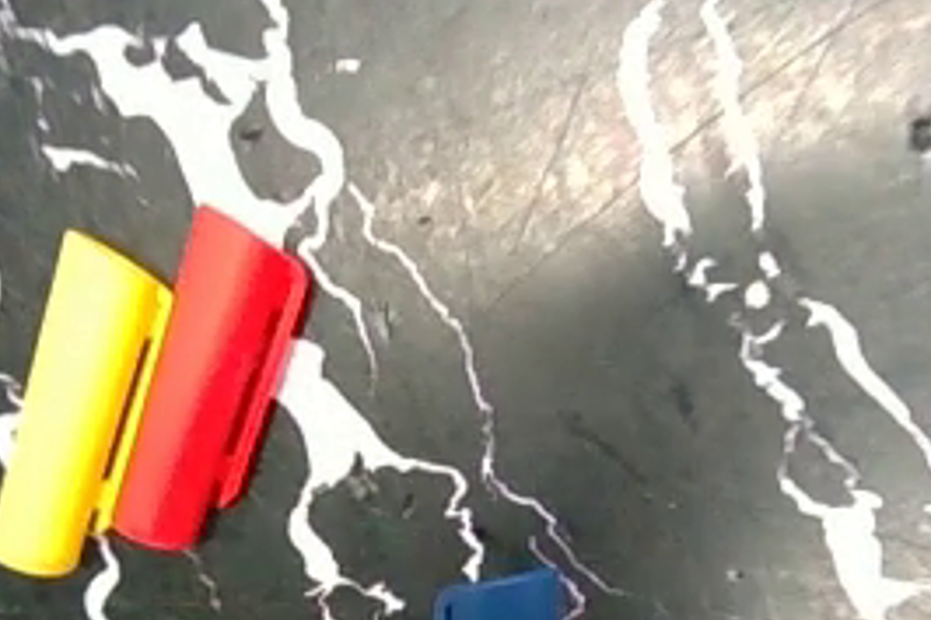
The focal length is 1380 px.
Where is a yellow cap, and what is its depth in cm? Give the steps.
Position in the image: (106, 313)
Endpoints: (36, 576), (120, 257)
Size in pixels = sqrt((120 - 36)^2 + (576 - 257)^2) = 330 px
Physical size ≈ 4.1 cm
Distance = focal length * physical size / size in pixels = 1380 * 4.1 / 330 = 17.1 cm
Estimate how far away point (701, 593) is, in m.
0.178
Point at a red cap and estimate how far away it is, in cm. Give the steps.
Position in the image: (239, 295)
Endpoints: (164, 546), (257, 238)
Size in pixels = sqrt((257 - 164)^2 + (546 - 238)^2) = 322 px
Physical size ≈ 4.0 cm
Distance = focal length * physical size / size in pixels = 1380 * 4.0 / 322 = 17.1 cm
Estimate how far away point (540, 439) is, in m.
0.175
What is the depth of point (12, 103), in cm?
17.0
